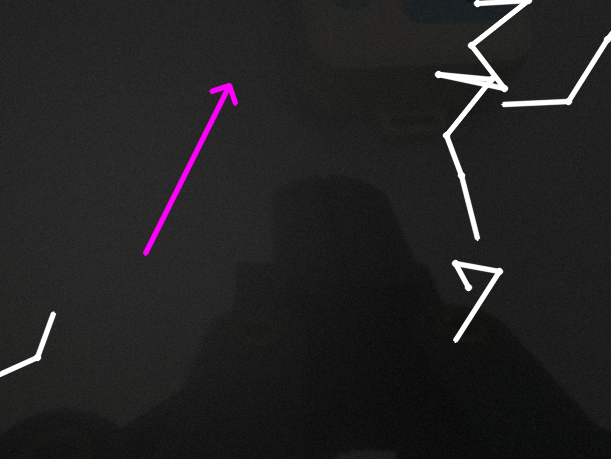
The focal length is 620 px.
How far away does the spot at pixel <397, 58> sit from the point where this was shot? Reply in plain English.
It's 18.7 cm away.
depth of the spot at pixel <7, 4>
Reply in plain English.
I'd say 21.6 cm.
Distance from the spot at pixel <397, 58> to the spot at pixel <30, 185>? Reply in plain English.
About 12.0 cm.
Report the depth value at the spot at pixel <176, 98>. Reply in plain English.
20.6 cm.
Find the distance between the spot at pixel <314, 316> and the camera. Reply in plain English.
It's 8.2 cm away.
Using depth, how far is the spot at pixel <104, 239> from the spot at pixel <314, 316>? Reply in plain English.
Estimated: 11.9 cm.
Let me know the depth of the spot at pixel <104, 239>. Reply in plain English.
Approximately 18.4 cm.
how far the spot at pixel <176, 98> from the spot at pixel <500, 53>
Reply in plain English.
It's about 10.5 cm.
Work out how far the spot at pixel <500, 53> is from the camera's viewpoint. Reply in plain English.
Maybe 19.0 cm.
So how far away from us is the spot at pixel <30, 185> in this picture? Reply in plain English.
That's 18.9 cm.
